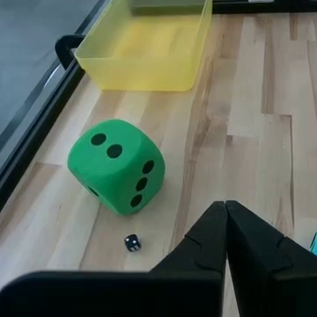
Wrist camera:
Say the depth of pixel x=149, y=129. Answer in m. 0.421 m
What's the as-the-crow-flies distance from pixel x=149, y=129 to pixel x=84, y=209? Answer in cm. 14.2 cm
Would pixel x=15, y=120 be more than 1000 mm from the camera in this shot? Yes
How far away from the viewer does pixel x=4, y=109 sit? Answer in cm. 211.4 cm
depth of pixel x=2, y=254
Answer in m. 0.355 m
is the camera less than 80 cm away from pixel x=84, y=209 Yes
